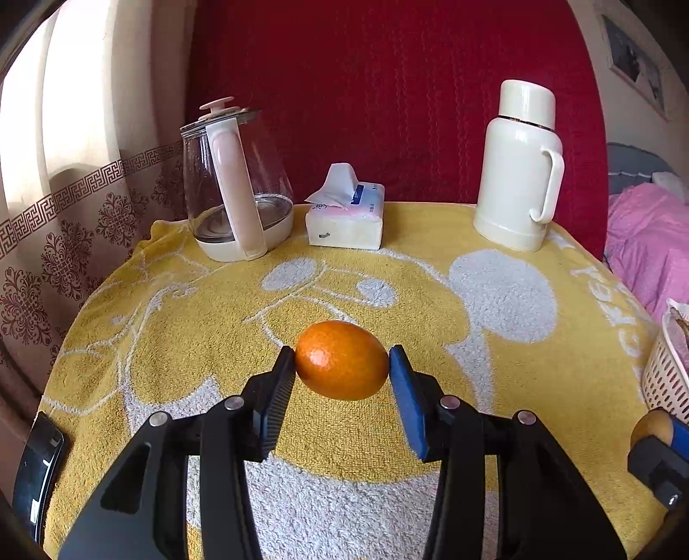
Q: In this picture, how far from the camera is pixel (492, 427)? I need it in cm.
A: Around 6.7 cm
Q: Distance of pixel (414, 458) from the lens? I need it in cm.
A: Around 13.1 cm
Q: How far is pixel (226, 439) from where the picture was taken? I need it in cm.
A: Around 6.0 cm
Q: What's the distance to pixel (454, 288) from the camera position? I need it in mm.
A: Around 252 mm
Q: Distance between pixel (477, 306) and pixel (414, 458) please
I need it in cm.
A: Around 15.6 cm
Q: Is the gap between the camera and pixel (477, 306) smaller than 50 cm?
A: Yes
